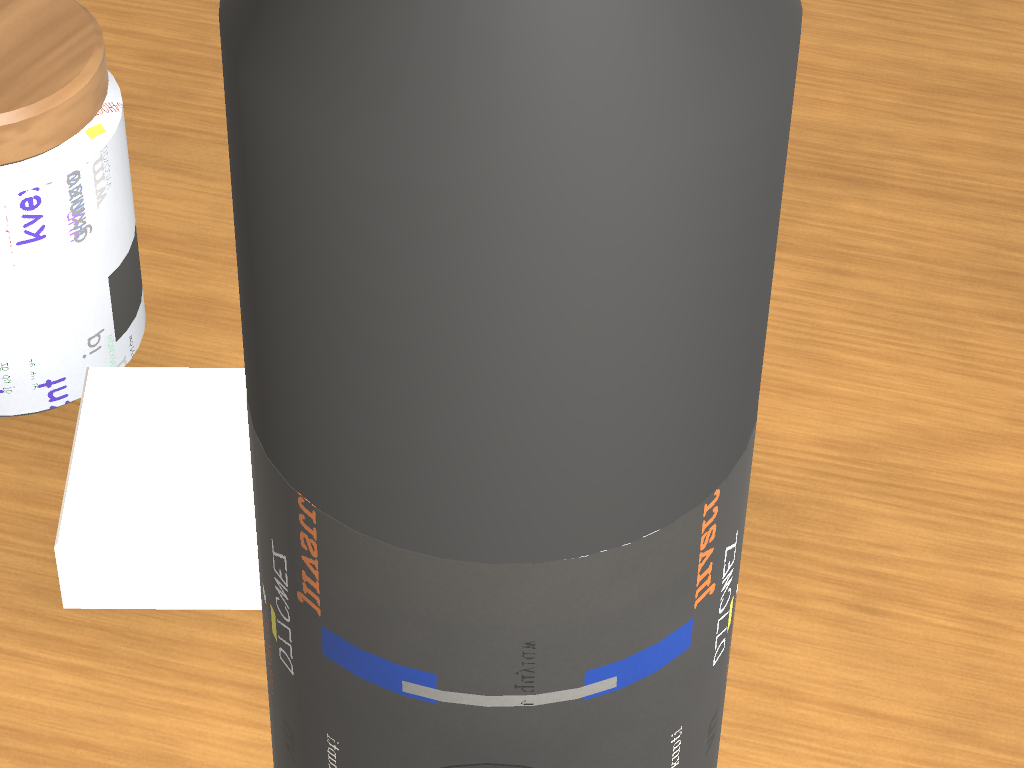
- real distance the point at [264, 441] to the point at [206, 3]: 404 mm
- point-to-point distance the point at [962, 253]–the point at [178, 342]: 222 mm
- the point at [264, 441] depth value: 408 mm
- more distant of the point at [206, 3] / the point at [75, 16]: The point at [206, 3]
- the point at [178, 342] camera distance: 664 mm
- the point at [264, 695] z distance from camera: 573 mm
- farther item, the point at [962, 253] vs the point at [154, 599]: The point at [962, 253]
